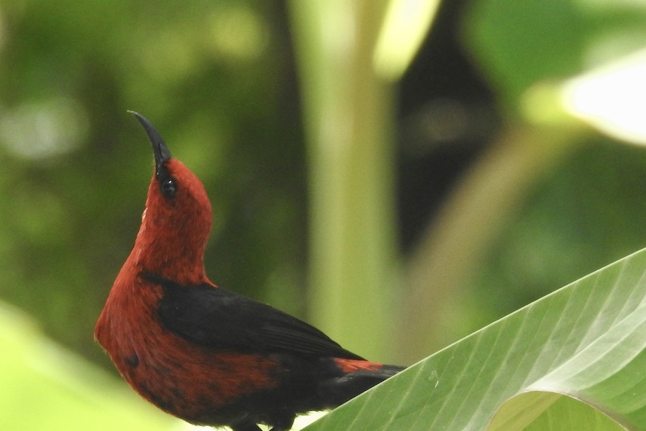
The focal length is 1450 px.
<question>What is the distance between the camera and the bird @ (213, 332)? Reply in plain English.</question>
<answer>Close to 436 millimeters.</answer>
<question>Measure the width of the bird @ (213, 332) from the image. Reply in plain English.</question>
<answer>Probably around 47 millimeters.</answer>
